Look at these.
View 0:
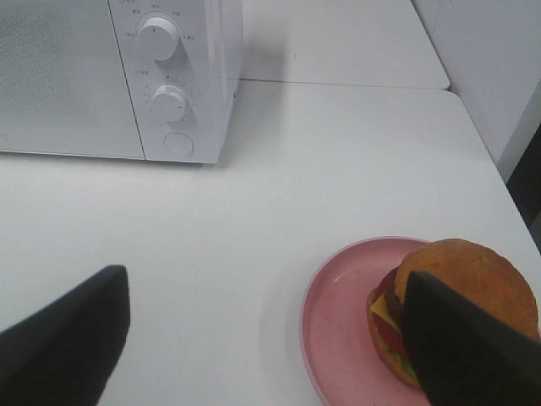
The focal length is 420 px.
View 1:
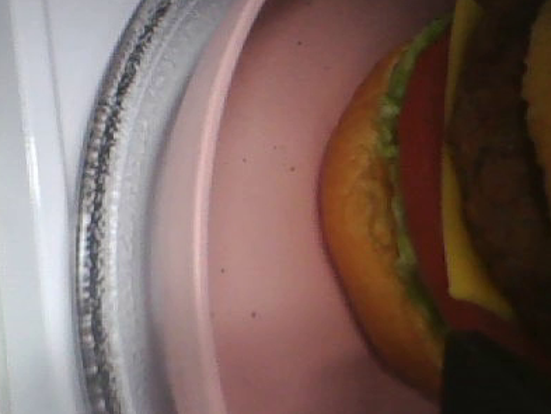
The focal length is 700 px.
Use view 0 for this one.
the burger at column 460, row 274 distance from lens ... 12.2 inches.
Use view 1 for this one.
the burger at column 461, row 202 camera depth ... 6.4 inches.
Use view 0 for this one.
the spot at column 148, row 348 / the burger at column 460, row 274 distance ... 10.6 inches.
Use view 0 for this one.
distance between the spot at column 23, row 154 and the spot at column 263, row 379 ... 17.2 inches.
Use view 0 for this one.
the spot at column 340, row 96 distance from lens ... 27.4 inches.
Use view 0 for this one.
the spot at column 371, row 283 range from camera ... 16.4 inches.
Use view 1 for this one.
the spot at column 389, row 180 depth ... 6.6 inches.
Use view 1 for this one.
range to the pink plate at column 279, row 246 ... 7.0 inches.
